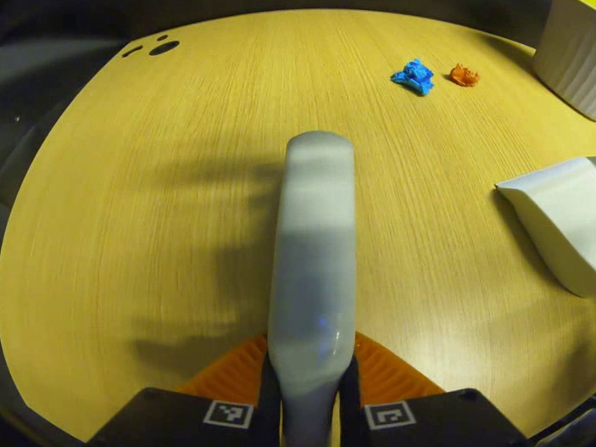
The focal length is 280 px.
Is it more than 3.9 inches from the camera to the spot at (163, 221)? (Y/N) Y
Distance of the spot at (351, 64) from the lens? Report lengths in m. About 0.252 metres
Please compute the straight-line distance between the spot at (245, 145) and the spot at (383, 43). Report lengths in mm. About 270 millimetres
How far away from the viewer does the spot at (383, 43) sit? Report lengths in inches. About 11.0 inches
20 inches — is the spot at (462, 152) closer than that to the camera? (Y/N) Y
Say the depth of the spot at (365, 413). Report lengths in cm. About 6.3 centimetres
